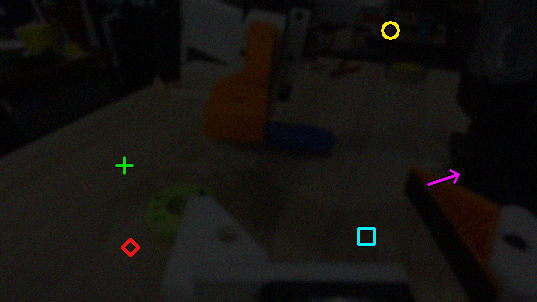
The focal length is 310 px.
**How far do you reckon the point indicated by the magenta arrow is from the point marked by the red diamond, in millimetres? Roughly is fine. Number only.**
454

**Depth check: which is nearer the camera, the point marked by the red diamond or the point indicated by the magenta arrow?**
point marked by the red diamond

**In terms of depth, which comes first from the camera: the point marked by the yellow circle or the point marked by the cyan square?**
point marked by the cyan square

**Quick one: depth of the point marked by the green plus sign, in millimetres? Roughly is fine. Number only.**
497

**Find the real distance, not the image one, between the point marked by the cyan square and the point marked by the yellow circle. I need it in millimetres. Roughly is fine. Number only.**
1876

